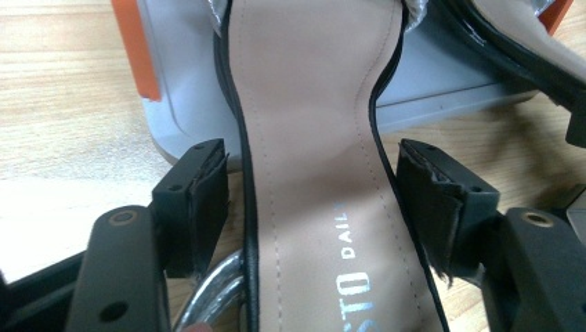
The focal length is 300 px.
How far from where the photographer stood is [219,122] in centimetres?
11.6

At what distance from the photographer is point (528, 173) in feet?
0.56

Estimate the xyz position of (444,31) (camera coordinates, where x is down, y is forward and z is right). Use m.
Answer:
(-0.077, 0.170, 0.087)

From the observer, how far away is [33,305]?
59 mm

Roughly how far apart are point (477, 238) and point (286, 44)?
0.303 ft

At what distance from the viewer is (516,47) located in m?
0.14

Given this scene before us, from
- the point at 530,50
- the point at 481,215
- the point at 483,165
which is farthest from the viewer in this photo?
the point at 483,165

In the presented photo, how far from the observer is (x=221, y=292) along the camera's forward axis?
0.09 metres

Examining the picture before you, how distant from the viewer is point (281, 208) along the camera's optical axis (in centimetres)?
8.2

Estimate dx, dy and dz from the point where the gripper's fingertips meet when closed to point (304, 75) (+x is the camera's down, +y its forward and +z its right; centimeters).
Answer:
(-3.0, 0.6, 0.0)

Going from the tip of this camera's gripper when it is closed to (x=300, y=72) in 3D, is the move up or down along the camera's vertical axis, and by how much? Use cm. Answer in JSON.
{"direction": "up", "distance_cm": 3.1}

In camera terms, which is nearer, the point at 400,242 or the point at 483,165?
the point at 400,242

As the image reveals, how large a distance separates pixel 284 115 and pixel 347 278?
0.185 feet

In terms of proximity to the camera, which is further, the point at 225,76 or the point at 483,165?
the point at 483,165

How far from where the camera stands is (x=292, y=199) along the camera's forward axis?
88mm

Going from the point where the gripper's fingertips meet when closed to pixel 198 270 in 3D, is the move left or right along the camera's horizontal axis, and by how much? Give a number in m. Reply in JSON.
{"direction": "left", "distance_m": 0.029}

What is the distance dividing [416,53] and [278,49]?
0.278 feet

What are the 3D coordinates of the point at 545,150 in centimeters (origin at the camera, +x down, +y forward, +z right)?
(-1.0, 18.1, 15.4)

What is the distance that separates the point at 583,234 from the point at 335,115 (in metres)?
0.13

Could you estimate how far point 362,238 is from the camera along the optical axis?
0.277 ft

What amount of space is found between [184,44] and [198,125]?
0.04m

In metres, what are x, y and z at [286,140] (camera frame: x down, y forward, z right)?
(-0.008, 0.099, -0.002)

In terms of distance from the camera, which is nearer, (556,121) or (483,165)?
(483,165)

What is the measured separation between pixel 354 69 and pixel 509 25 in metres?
0.09

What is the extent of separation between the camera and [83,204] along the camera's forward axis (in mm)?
104

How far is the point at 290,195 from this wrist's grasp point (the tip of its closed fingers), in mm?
24

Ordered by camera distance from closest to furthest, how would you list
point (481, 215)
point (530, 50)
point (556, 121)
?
point (481, 215) → point (530, 50) → point (556, 121)
